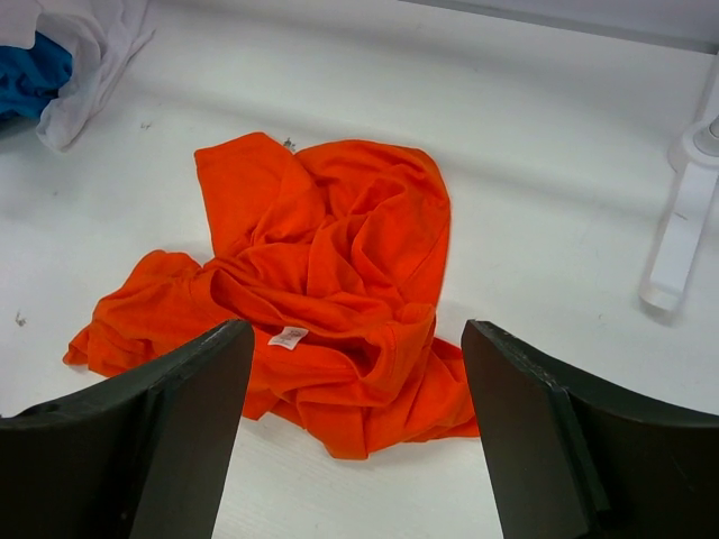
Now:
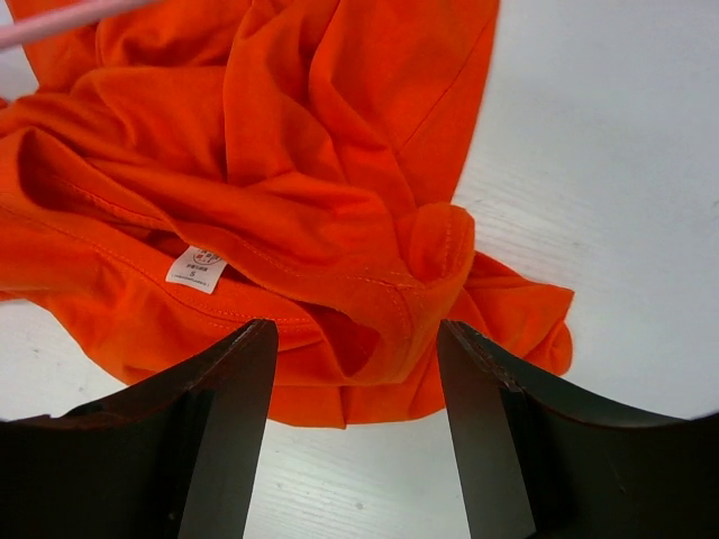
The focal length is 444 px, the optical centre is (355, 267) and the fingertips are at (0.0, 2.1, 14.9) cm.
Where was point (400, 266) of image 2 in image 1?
[393, 320]
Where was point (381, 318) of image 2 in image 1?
[380, 337]
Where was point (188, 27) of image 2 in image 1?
[295, 229]
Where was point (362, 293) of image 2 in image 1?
[371, 328]
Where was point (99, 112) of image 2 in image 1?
[247, 265]
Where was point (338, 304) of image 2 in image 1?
[357, 334]
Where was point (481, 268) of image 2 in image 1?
[446, 352]
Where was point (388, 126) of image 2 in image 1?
[393, 275]
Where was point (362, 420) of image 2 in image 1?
[376, 447]
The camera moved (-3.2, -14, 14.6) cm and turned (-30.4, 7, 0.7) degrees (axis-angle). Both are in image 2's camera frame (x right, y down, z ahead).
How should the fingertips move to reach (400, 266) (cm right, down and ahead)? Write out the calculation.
Same point in image 1: (393, 320)
Lens distortion: small
With the camera's turn undone = (393, 320) rotated by (30.4, -7, -0.7) degrees = (337, 73)
Disparity in y = 73 - 266 = -193 px
Pixels from centre = 73 - 267 = -194 px
Depth = (focal length × move down - pixels from centre × move ahead) / disparity = (444 × (-14) - (-194) × 14.6) / (-193) = (-6216 - (-2832.4)) / (-193) = -3383.6 / (-193) = 17.5 cm
Right of the camera = (x - centre x) × depth / focal length = (400 - 355) × 17.5 / 444 = 1.8 cm
Down from the camera = (y - centre y) × depth / focal length = (266 - 267) × 17.5 / 444 = 0.0 cm
Offset = (right, down, depth) - fingertips = (1.8, 0.0, 17.5) - (0.0, 2.1, 14.9) = (1.8, -2.1, 2.6) cm
Between the fingers? no
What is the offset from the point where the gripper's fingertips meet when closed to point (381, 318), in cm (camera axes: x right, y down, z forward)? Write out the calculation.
Same point in image 1: (380, 337)
Lens distortion: small
With the camera's turn undone = (380, 337) rotated by (30.4, -7, -0.7) degrees = (324, 92)
Disparity in y = 92 - 318 = -226 px
Pixels from centre = 92 - 267 = -175 px
Depth = (focal length × move down - pixels from centre × move ahead) / disparity = (444 × (-14) - (-175) × 14.6) / (-226) = (-6216 - (-2555)) / (-226) = -3661 / (-226) = 16.2 cm
Right of the camera = (x - centre x) × depth / focal length = (381 - 355) × 16.2 / 444 = 0.9 cm
Down from the camera = (y - centre y) × depth / focal length = (318 - 267) × 16.2 / 444 = 1.9 cm
Offset = (right, down, depth) - fingertips = (0.9, 1.9, 16.2) - (0.0, 2.1, 14.9) = (0.9, -0.2, 1.3) cm
Between the fingers? maybe
